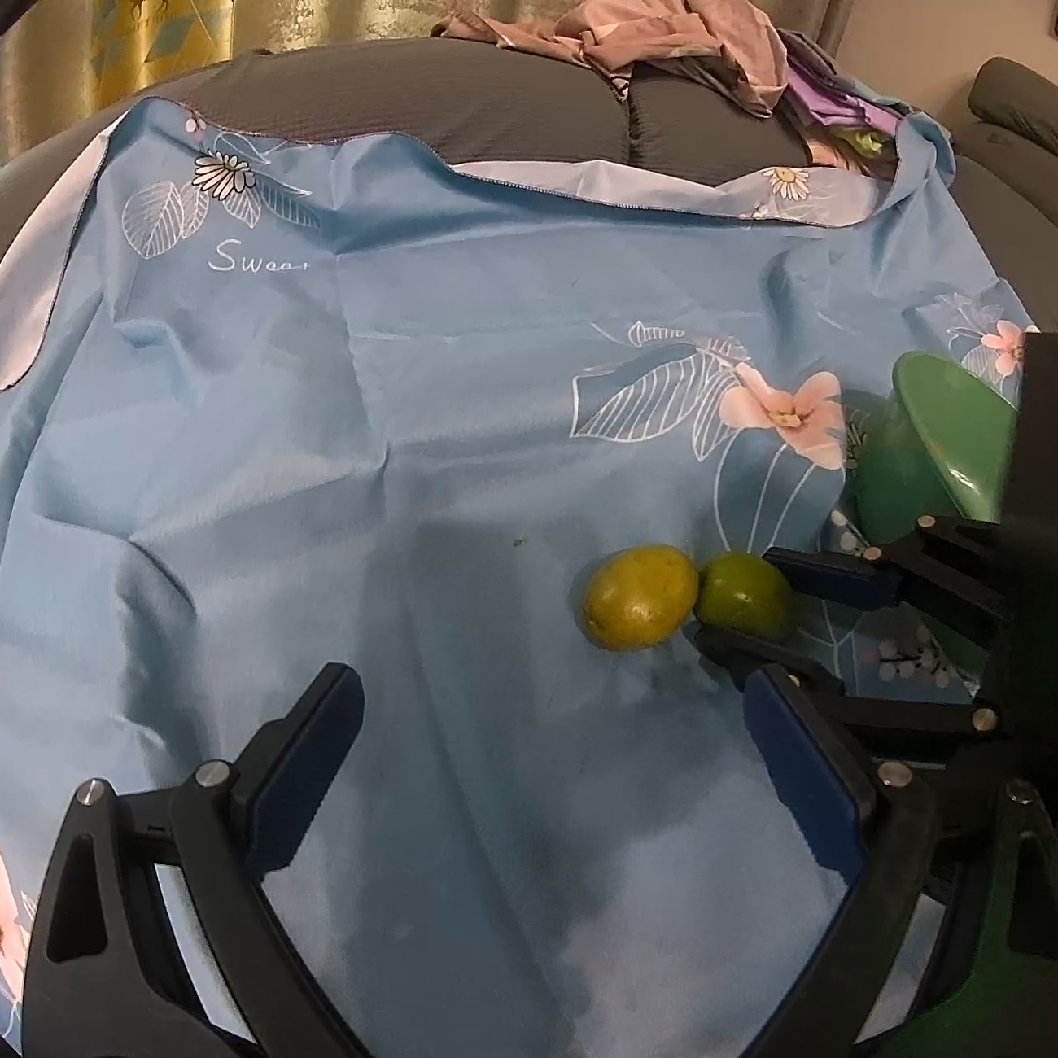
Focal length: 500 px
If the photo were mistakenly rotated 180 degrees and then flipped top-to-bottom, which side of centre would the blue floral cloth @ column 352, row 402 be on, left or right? right
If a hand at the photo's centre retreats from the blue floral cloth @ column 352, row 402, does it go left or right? right
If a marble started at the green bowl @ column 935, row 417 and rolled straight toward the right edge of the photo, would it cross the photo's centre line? no
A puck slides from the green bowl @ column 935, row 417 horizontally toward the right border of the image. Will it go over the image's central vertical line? no
